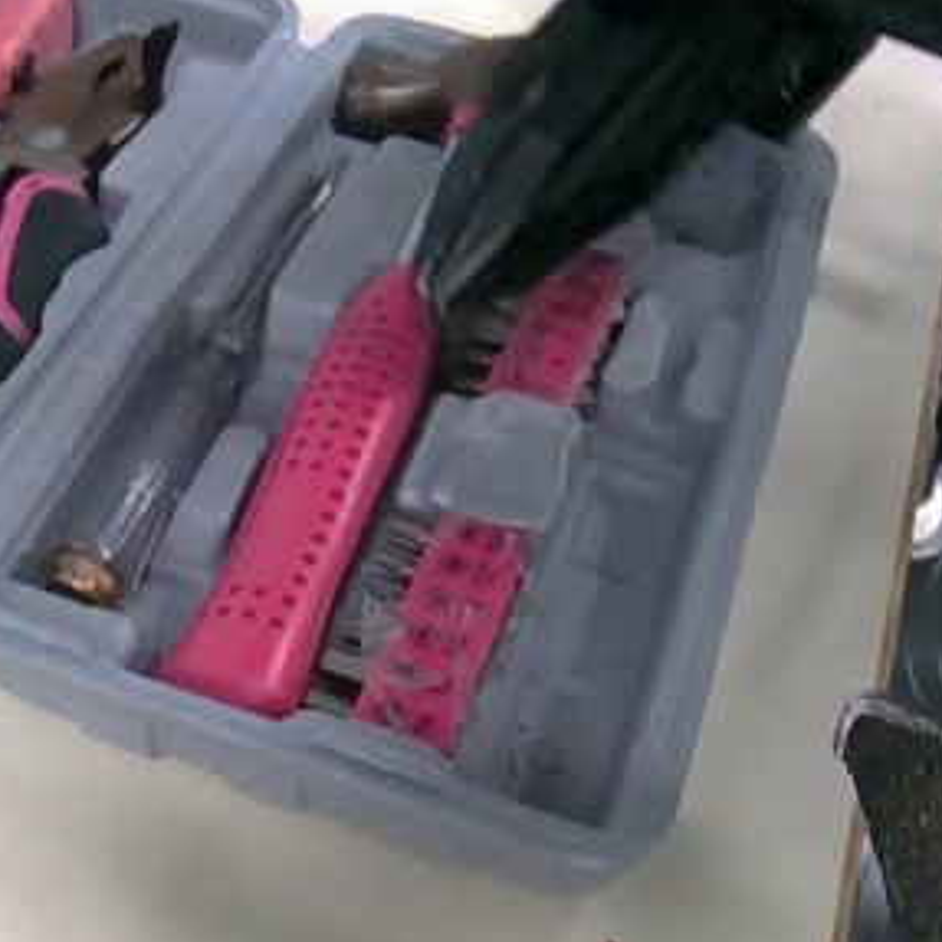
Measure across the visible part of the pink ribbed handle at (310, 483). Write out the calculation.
True size: about 2.1 cm
Edges: (270, 463), (373, 514)
Size in the image = sqrt((373 - 270)^2 + (514 - 463)^2) = 115 px
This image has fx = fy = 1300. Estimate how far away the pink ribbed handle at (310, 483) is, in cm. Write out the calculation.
Depth = focal length * true size / size in the image = 1300 * 2.1 / 115 = 23.7 cm
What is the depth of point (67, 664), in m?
0.196
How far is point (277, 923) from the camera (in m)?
0.197
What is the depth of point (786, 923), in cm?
20.5
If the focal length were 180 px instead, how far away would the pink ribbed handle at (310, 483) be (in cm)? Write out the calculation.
Depth = focal length * true size / size in the image = 180 * 2.1 / 115 = 3.3 cm
